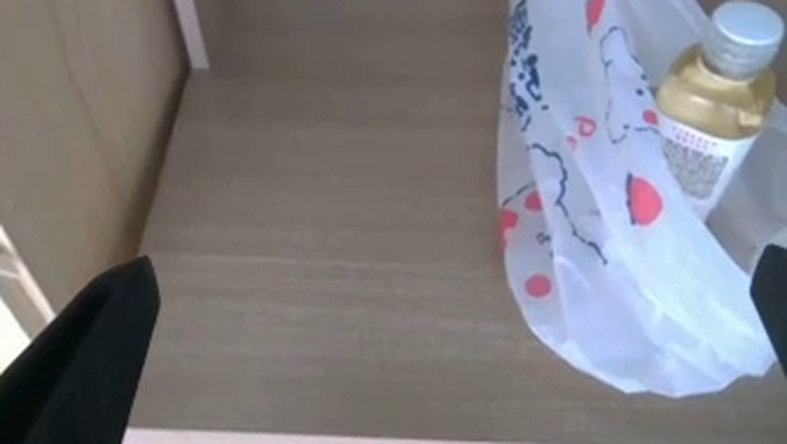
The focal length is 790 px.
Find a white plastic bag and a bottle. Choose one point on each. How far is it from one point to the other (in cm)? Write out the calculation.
White plastic bag: at (627, 274), depth ~ 46.0 cm
Bottle: at (715, 96), depth ~ 43.7 cm
Difference across the image ~ 10.8 cm
Depth difference = 46.0 - 43.7 = 2.3 cm
Distance = sqrt(difference across the image**2 + depth difference**2) = sqrt(10.8**2 + 2.3**2) = 11.0 cm
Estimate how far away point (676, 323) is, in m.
0.446
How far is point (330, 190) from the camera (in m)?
0.587
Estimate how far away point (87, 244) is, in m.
0.522
